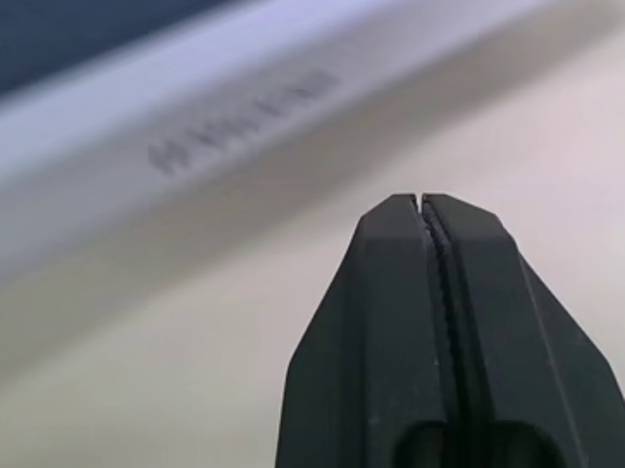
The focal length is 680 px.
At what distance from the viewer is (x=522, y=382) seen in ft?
0.203

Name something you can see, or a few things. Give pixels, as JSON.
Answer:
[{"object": "white box", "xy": [231, 129]}]

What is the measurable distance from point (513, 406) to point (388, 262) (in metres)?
0.021

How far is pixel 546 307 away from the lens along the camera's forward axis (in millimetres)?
70

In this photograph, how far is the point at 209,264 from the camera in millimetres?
130

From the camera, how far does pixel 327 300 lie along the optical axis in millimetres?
73

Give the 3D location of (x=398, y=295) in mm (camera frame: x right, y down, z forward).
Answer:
(9, 6, 71)

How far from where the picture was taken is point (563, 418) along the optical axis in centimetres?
6.0

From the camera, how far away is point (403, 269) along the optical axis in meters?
0.074

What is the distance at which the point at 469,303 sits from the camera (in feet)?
0.228

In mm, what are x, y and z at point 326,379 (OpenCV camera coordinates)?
(1, 14, 66)

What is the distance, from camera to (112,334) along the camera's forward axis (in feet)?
0.414
